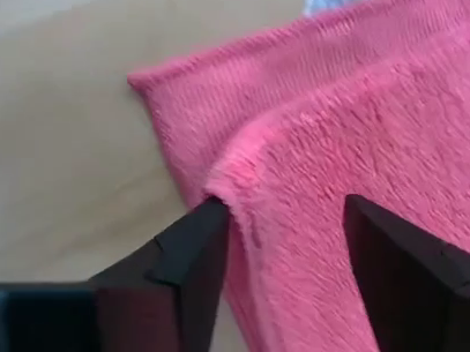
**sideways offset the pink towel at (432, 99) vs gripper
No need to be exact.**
right: 5cm

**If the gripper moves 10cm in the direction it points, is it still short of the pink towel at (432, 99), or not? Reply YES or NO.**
NO

